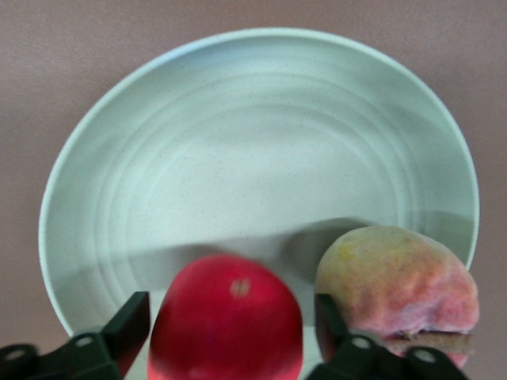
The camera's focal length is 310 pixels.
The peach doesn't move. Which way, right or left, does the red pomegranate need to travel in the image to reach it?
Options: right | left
right
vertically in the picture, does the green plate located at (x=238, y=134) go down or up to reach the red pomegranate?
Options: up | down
down
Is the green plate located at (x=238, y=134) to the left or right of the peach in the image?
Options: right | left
left
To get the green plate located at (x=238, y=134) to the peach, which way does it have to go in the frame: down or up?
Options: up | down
down
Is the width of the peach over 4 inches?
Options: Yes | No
No
